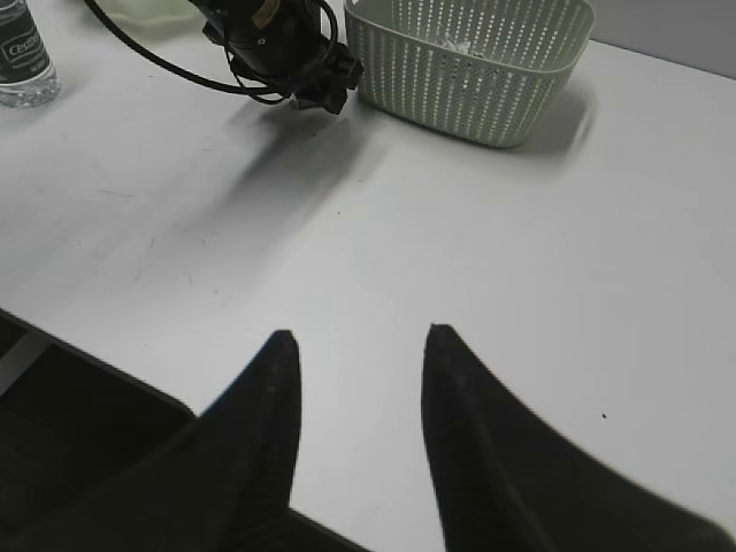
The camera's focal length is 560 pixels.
1. How far should the hand move laterally to line up with the basket @ column 472, row 59? (Unit: meters)
0.090 to the right
2. How far from the camera would you say the basket @ column 472, row 59 is? (Unit: meters) Just the number.
0.440
3. In the image seen by the wrist camera, must the arm shift upward or downward to aim at the basket @ column 472, row 59?
up
